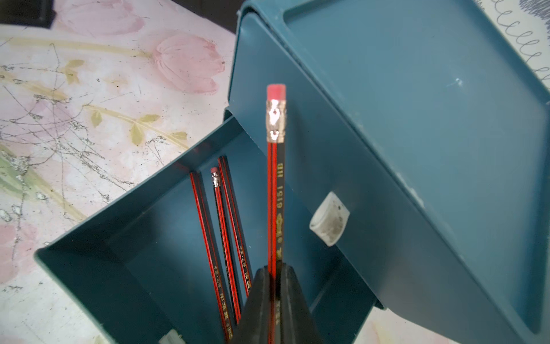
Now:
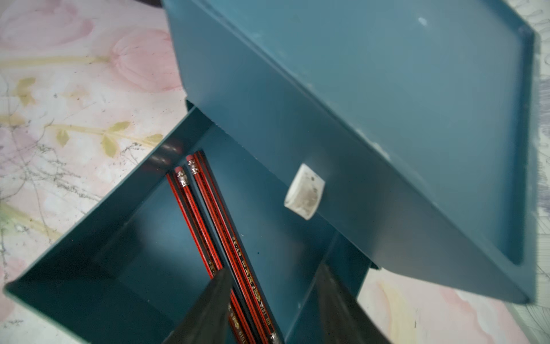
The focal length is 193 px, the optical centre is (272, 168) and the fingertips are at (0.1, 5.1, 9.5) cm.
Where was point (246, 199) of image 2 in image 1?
[259, 212]
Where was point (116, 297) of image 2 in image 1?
[122, 283]
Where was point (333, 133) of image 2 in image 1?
[371, 171]
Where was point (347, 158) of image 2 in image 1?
[380, 196]
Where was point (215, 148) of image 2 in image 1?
[238, 156]
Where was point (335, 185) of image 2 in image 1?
[358, 217]
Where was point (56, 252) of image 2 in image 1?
[80, 229]
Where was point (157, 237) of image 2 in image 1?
[170, 231]
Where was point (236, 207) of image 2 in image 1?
[248, 218]
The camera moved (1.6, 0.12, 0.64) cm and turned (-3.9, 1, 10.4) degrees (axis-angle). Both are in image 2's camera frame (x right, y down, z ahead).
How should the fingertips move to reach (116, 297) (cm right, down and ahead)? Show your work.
Match in image 1: (122, 283)
Lens distortion: small
With the camera's turn undone = (122, 283) rotated by (3.9, -1, -10.4) degrees = (144, 292)
Shift in x = 144 − 116 = 28 px
Pixels from centre = 144 − 272 = -128 px
Depth = (focal length × move right − pixels from centre × move ahead) ÷ shift = (193 × 1.6 − (-128) × 0.64) ÷ 28 = (308.8 − (-81.92)) ÷ 28 = 390.72 ÷ 28 = 14.0 cm
Right of the camera ≈ -11.4 cm
Down from the camera ≈ 8.8 cm
Offset = (right, down, depth) − fingertips = (-11.4, 8.8, 14.0) − (0.1, 5.1, 9.5) = (-11.5, 3.7, 4.5) cm
Between the fingers? no
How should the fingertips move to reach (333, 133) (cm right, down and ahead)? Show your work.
Match in image 1: (371, 171)
Lens distortion: small
With the camera's turn undone = (371, 171) rotated by (3.9, -1, -10.4) degrees = (365, 140)
Shift in x = 365 − 333 = 32 px
Pixels from centre = 365 − 272 = 93 px
Depth = (focal length × move right − pixels from centre × move ahead) ÷ shift = (193 × 1.6 − 93 × 0.64) ÷ 32 = (308.8 − 59.52) ÷ 32 = 249.28 ÷ 32 = 7.8 cm
Right of the camera = (x − centre x) × depth ÷ focal length = (333 − 272) × 7.8 ÷ 193 = 2.5 cm
Down from the camera = (y − centre y) × depth ÷ focal length = (133 − 168) × 7.8 ÷ 193 = -1.4 cm
Offset = (right, down, depth) − fingertips = (2.5, -1.4, 7.8) − (0.1, 5.1, 9.5) = (2.4, -6.5, -1.7) cm
Between the fingers? no
